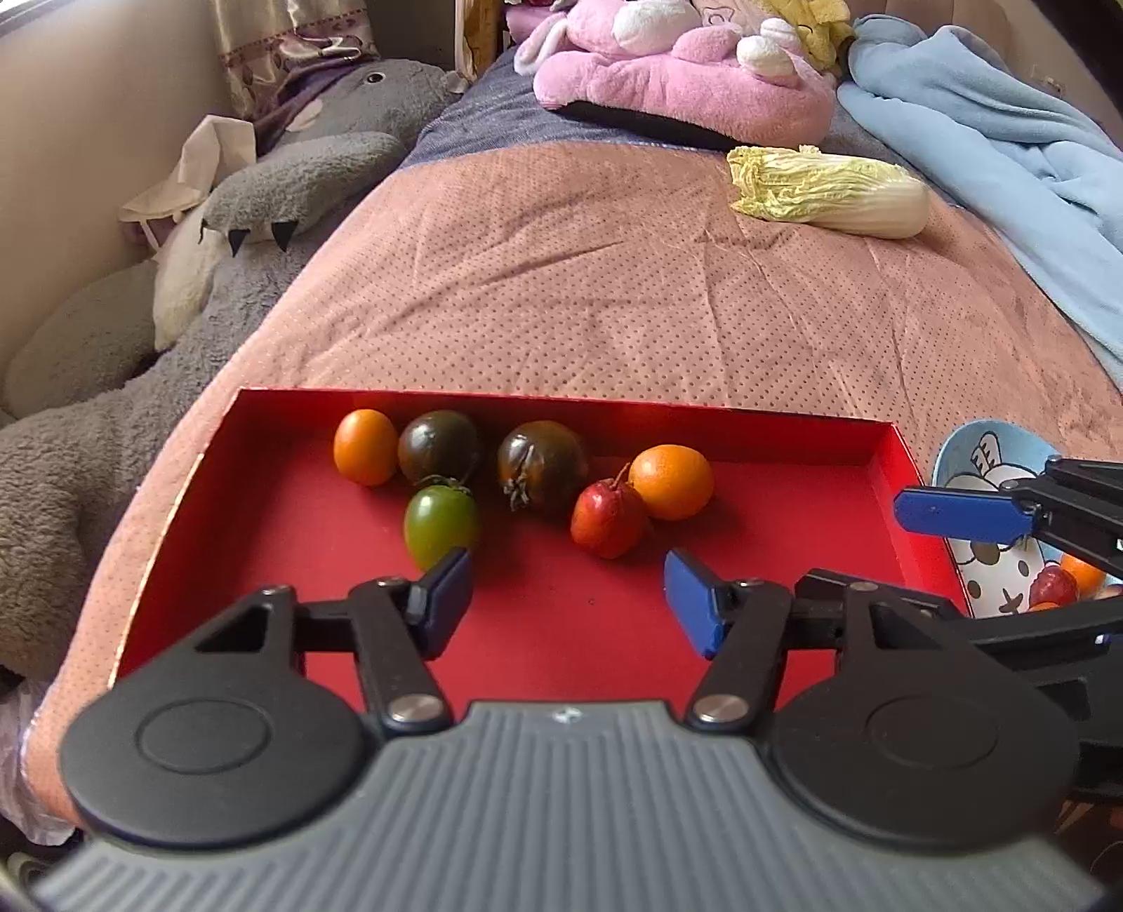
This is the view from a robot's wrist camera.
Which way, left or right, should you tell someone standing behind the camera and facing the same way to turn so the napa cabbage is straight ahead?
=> right
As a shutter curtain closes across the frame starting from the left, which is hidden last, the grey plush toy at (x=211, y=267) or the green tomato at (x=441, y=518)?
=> the green tomato
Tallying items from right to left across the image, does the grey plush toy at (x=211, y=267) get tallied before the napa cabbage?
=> no
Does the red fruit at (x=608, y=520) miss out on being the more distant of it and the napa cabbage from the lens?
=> yes
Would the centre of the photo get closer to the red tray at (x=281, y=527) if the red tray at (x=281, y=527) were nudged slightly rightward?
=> yes
